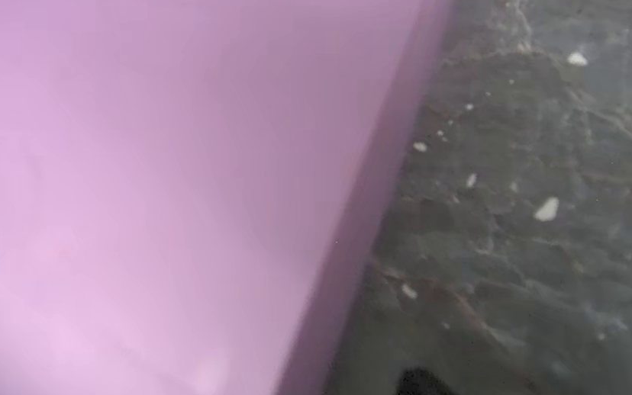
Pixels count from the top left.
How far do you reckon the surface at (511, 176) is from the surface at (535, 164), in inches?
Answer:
roughly 0.3 in
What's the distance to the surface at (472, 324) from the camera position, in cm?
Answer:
roughly 14.3 cm
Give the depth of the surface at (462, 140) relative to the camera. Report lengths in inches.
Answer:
roughly 6.2 in
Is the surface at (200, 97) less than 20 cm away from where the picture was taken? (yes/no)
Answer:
yes
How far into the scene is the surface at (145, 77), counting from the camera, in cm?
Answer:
roughly 7.1 cm
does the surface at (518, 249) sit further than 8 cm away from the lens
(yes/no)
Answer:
yes
